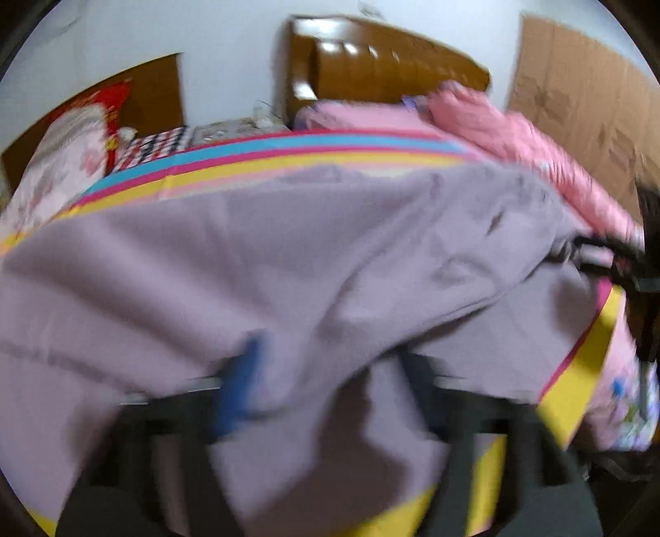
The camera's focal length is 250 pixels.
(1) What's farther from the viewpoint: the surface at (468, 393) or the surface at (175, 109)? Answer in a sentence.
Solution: In this photo, of the surface at (468, 393) and the surface at (175, 109), the more distant one is the surface at (175, 109).
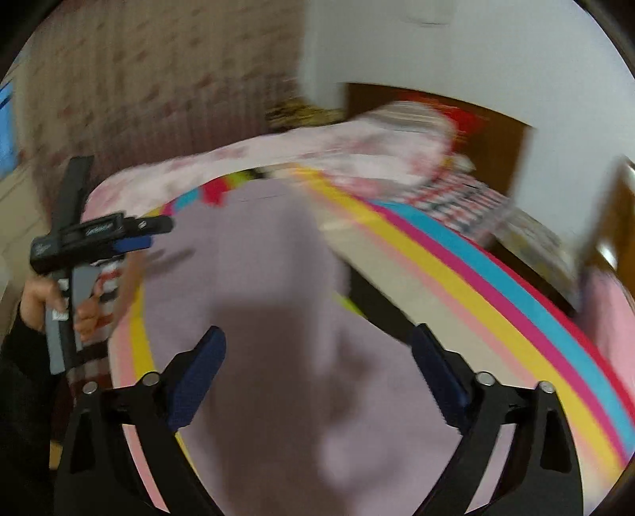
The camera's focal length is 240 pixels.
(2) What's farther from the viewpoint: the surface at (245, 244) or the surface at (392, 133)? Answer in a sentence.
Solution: In this photo, of the surface at (245, 244) and the surface at (392, 133), the more distant one is the surface at (392, 133).
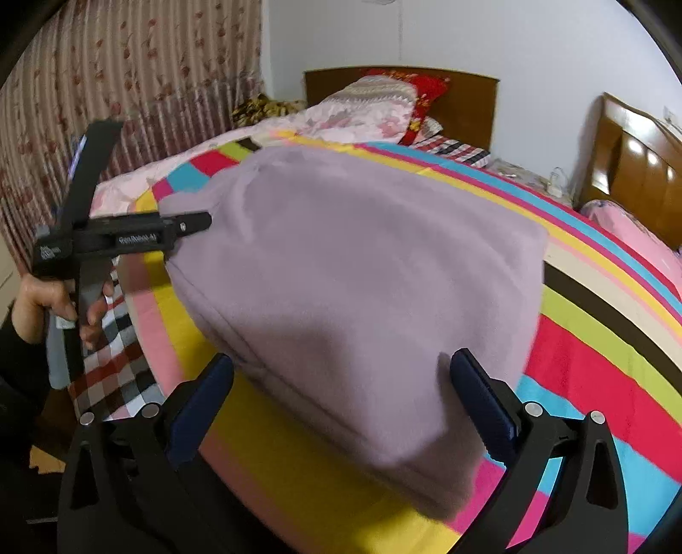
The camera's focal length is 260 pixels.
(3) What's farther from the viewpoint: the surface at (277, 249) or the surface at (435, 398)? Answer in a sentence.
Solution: In this photo, of the surface at (277, 249) and the surface at (435, 398), the more distant one is the surface at (277, 249).
